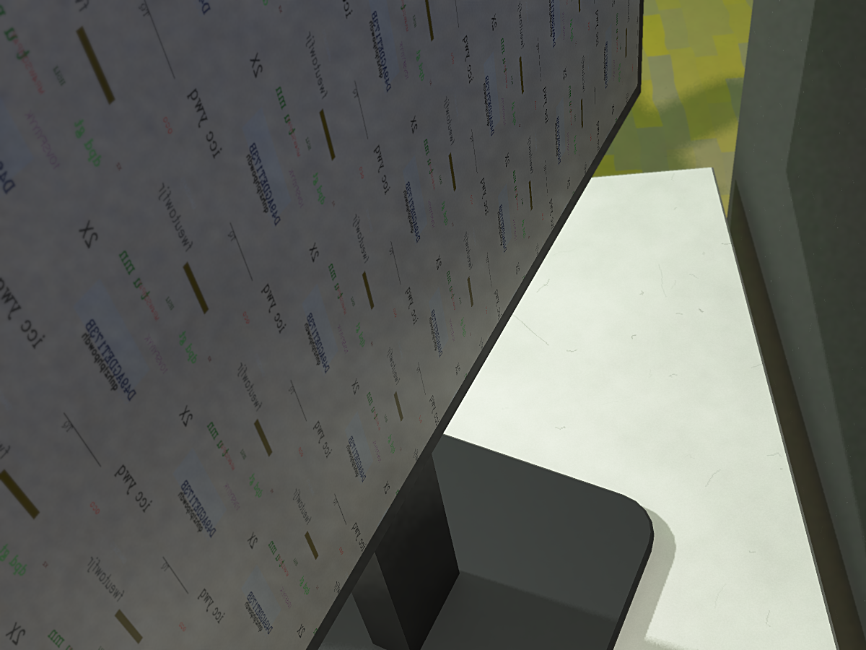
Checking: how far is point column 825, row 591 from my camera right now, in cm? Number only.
57.9
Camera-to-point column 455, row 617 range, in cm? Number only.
52.1
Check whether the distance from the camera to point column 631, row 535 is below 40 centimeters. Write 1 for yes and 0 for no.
0
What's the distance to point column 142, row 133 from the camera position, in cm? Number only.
21.5
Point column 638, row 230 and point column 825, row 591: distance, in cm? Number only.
27.8
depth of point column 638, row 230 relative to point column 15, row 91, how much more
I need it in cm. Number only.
53.2
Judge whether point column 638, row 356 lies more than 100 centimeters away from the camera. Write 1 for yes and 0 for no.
0
